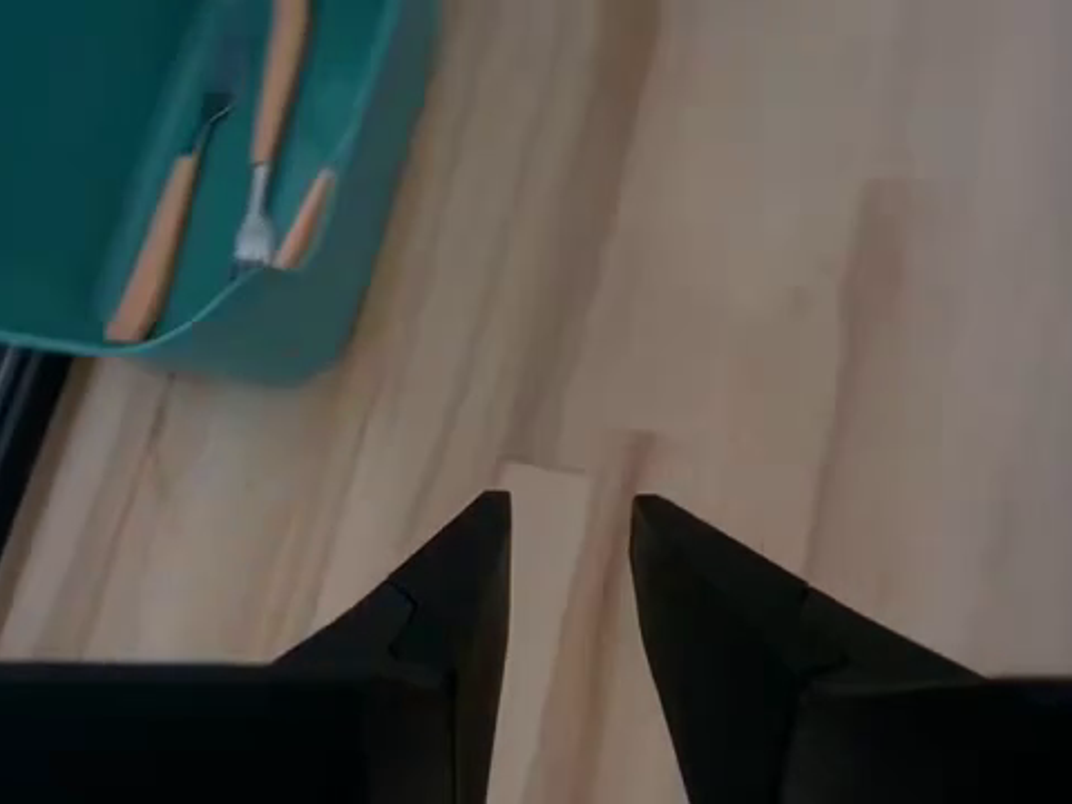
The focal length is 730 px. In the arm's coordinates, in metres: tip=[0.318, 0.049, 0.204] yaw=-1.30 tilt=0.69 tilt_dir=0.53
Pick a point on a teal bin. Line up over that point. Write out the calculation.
Teal bin: pixel (50, 97)
Spot straight below the gripper: (647, 604)
Gap right in the image ≈ -0.270 m
Gap up in the image ≈ 0.238 m
Image right, in the arm's axes = (cos(yaw), sin(yaw)) = (cos(-1.30), sin(-1.30)) = (0.267, -0.964)
Image up, in the arm's axes = (-sin(yaw), cos(yaw)) = (0.964, 0.267)
Move = gap right · image right + gap up · image up = -0.270 · (0.267, -0.964) + 0.238 · (0.964, 0.267) = (0.157, 0.324) m
Target = tip + move = (0.318, 0.049) + (0.157, 0.324) = (0.475, 0.373) m
Distance to move = √(0.157² + 0.324²) = 0.360 m
Already lined up (within 0.02 m)? 0.360 ≥ 0.02, so no
